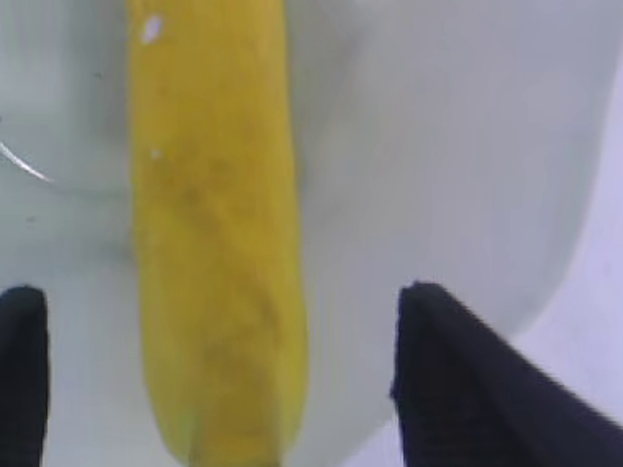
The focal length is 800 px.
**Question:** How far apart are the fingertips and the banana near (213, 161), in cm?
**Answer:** 5.8 cm

